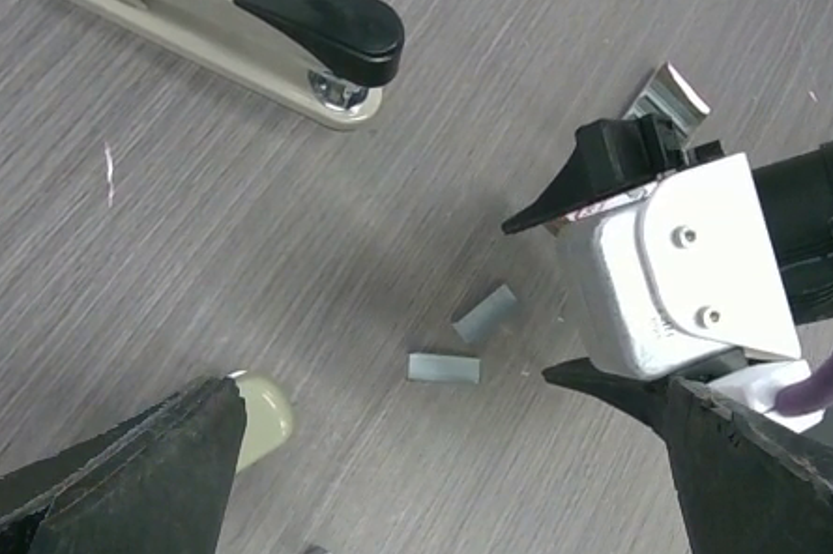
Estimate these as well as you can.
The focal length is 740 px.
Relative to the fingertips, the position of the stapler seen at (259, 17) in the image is higher.
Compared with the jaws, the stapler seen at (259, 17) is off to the left.
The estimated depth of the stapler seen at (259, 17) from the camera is 27.1 cm.
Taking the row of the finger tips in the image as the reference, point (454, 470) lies below it.
